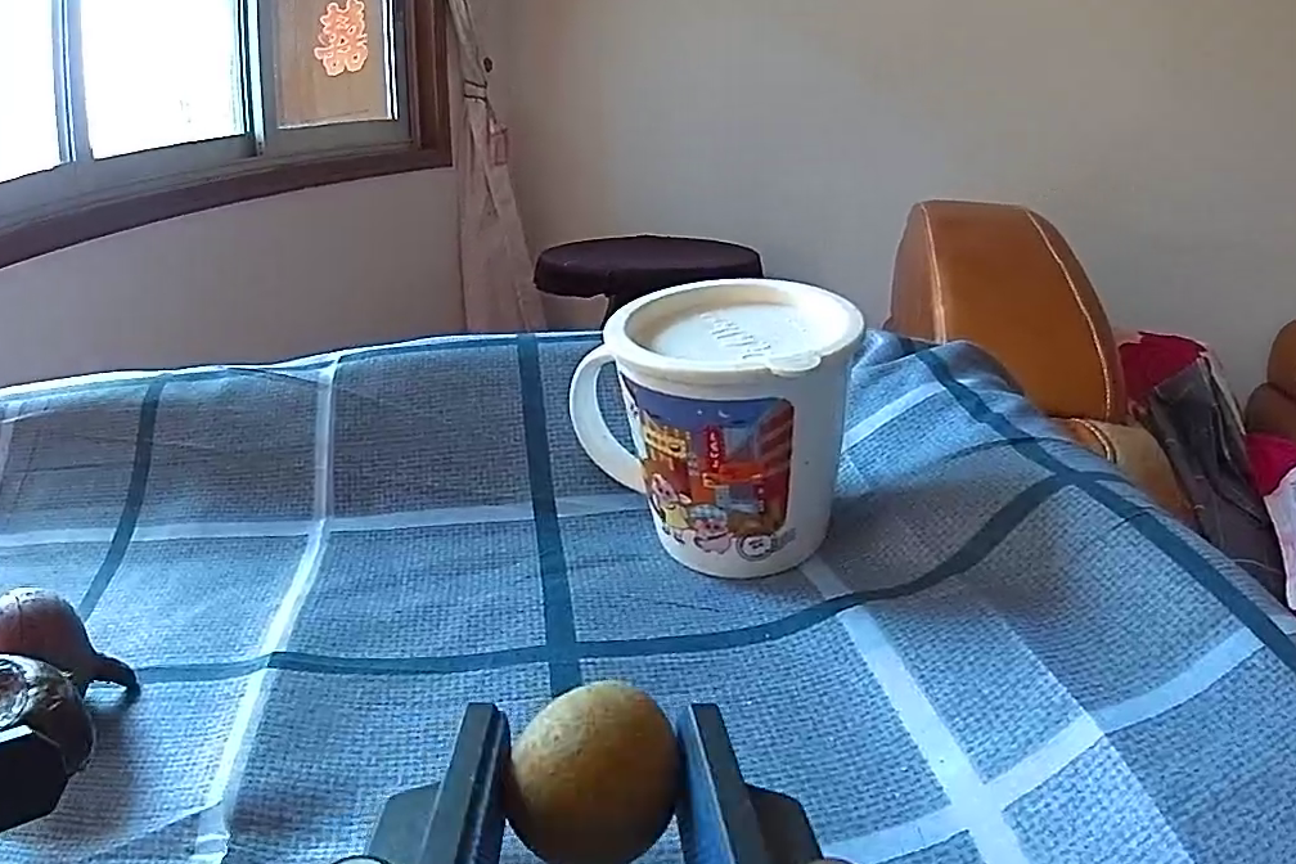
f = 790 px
**Question:** width check, the brown fruit at 592,783 vs 16 millimeters: is it wider
**Answer:** yes

**Question:** Estimate the distance between the camera and the brown fruit at 592,783. No need to be exact.
**Answer:** 104 millimeters

